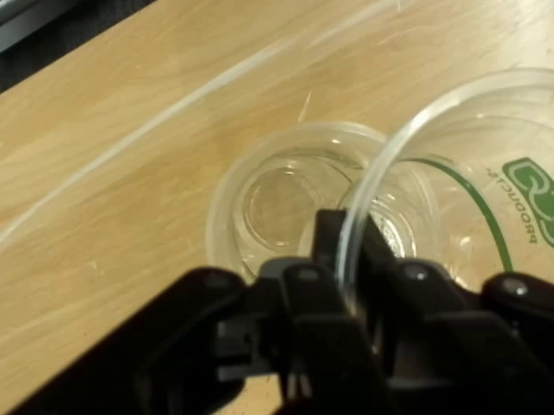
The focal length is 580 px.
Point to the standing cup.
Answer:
(257,186)

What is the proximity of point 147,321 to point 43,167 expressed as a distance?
25.7 centimetres

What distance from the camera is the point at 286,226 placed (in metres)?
0.322

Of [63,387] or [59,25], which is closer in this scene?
[63,387]

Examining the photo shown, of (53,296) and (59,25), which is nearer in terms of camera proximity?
(53,296)

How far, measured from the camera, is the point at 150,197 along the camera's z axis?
1.116 ft

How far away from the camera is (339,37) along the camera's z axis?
35.1cm

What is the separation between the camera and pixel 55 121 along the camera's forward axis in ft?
1.097

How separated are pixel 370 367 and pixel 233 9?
0.295 m

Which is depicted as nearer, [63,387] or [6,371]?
[63,387]

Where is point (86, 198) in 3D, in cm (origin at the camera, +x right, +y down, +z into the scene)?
(-11.3, -0.6, 33.6)

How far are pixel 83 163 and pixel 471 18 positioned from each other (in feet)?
0.815

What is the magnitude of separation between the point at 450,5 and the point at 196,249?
21.2cm

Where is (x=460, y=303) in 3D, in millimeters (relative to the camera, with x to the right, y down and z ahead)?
(36, 19, 116)

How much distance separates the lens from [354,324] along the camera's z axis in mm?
102

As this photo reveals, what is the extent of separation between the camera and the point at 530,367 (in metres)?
0.091

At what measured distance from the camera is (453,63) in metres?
0.357

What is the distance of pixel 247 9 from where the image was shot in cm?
34.6
